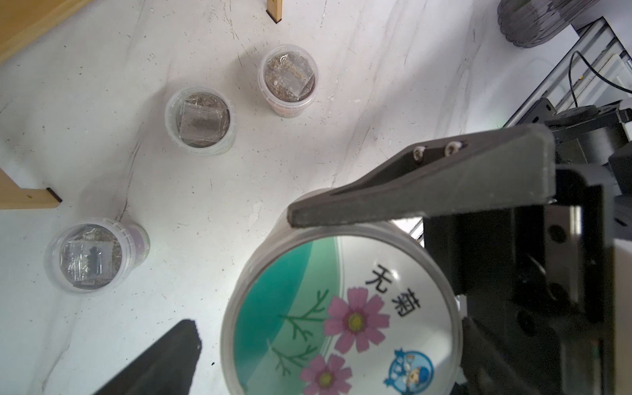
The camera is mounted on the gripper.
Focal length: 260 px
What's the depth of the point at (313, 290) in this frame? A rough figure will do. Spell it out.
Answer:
Three inches.
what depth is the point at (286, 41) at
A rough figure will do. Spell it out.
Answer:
Fourteen inches.
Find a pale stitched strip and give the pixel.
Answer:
No pale stitched strip in view.
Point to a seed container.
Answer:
(339, 333)
